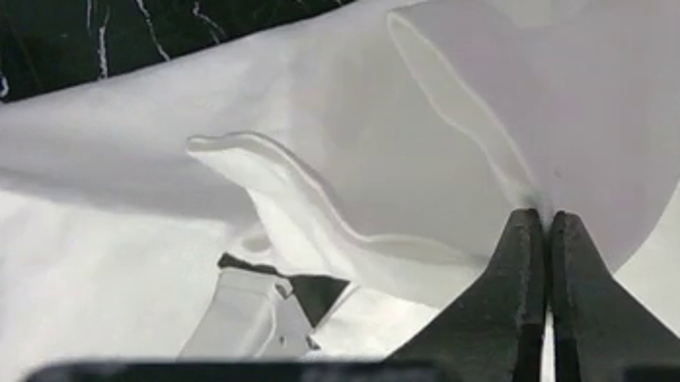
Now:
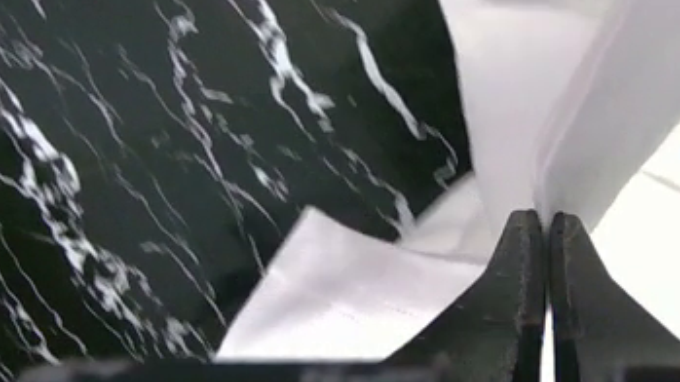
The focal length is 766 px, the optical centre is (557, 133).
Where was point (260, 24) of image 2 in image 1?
out of view
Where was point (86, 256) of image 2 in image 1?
out of view
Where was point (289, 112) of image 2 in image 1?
out of view
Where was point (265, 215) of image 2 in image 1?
[137, 3]
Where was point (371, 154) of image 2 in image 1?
out of view
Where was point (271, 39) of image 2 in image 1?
out of view
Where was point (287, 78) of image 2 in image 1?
out of view
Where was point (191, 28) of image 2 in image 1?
out of view
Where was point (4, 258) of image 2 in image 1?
out of view
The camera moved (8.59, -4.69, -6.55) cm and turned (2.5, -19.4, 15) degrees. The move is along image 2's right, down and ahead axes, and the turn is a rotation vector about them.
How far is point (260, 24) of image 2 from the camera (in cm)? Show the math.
Same point in image 1: out of view, so can't triangulate
Estimated depth ≈ 34.1 cm
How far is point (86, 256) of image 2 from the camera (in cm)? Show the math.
Same point in image 1: out of view, so can't triangulate
Estimated depth ≈ 44.6 cm
